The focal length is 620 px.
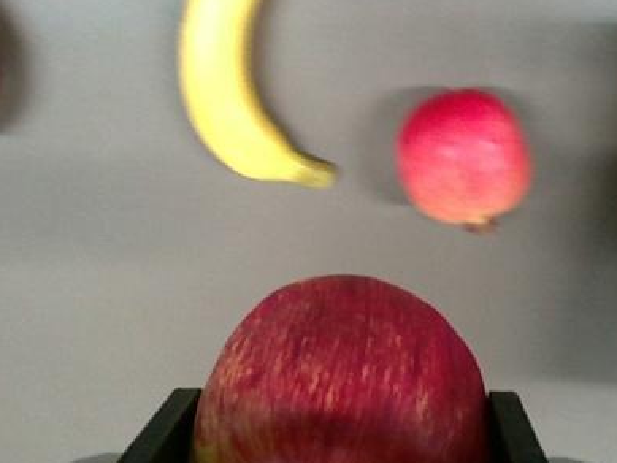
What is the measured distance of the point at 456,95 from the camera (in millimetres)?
333

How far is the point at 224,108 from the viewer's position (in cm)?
36.0

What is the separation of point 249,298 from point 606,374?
267 mm

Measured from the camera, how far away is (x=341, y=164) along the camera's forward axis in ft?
1.32

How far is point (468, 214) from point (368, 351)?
225 mm

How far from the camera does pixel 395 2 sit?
1.178ft

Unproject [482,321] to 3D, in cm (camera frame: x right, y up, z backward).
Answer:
(12.5, -6.4, -43.1)

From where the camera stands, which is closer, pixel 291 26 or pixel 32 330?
pixel 291 26

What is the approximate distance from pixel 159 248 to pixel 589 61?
0.31m

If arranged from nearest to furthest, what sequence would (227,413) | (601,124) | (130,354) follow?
1. (227,413)
2. (601,124)
3. (130,354)

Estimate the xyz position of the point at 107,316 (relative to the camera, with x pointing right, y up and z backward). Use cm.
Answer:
(-14.3, -6.0, -46.3)

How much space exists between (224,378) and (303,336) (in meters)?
0.02

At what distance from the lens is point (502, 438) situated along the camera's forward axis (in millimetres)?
133

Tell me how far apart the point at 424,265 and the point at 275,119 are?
0.14m

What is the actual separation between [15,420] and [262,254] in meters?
0.24

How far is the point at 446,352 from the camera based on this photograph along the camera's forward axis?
0.452 ft

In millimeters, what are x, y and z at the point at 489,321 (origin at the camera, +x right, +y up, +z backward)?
(129, -64, -430)

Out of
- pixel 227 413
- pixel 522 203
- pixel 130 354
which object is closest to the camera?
pixel 227 413

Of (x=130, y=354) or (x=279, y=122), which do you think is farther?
(x=130, y=354)

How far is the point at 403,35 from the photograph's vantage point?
36.6 centimetres

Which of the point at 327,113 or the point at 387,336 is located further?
the point at 327,113

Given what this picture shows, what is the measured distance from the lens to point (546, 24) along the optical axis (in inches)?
13.88

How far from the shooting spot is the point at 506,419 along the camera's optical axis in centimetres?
13.6
